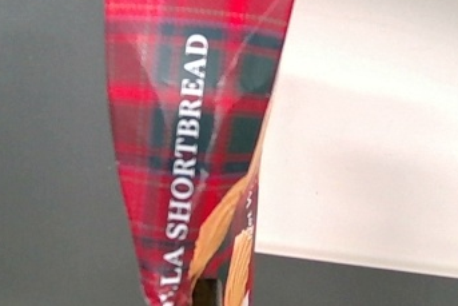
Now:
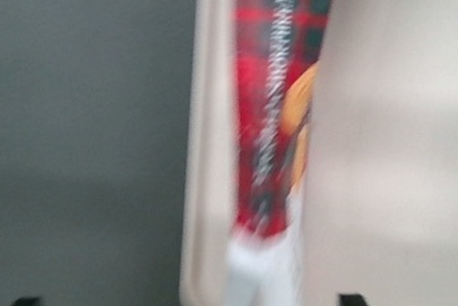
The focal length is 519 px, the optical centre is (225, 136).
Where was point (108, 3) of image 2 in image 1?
hidden
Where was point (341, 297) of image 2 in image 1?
on the gripper
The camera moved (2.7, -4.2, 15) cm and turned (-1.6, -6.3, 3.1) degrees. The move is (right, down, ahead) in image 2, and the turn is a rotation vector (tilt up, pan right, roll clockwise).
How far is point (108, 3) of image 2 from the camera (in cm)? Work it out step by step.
Match in image 1: hidden, so can't triangulate
Depth by eye ≈ 29.4 cm
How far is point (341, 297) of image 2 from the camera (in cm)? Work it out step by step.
Match in image 1: it moves with the camera, so can't triangulate
Depth by eye ≈ 14.4 cm
